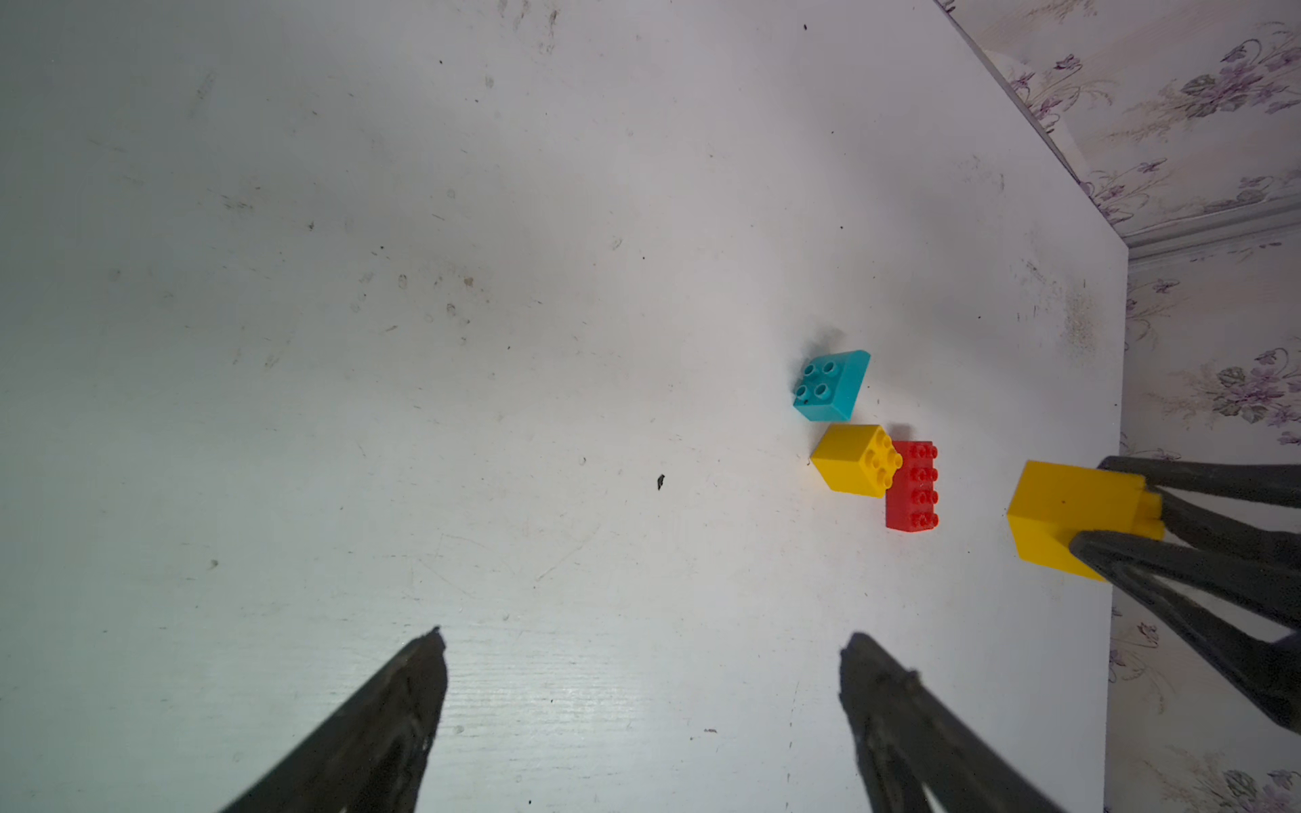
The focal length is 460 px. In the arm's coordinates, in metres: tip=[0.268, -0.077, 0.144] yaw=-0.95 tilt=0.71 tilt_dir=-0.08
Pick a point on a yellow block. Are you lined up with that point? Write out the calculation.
Yellow block: pixel (1068, 501)
Going straight down, the gripper lands at: (501, 529)
Error right in the picture ≈ 0.199 m
Error up in the picture ≈ 0.015 m
Picture right, in the arm's axes = (cos(yaw), sin(yaw)) = (cos(-0.95), sin(-0.95)) = (0.582, -0.813)
Picture up, in the arm's axes = (-sin(yaw), cos(yaw)) = (0.813, 0.582)
Move = error right × picture right + error up × picture up = 0.199 × (0.582, -0.813) + 0.015 × (0.813, 0.582) = (0.128, -0.153) m
Target = tip + move = (0.268, -0.077) + (0.128, -0.153) = (0.396, -0.230) m
Length of the move = √(0.128² + (-0.153)²) = 0.199 m
Lined up (within 0.02 m)? 0.199 ≥ 0.02, so no
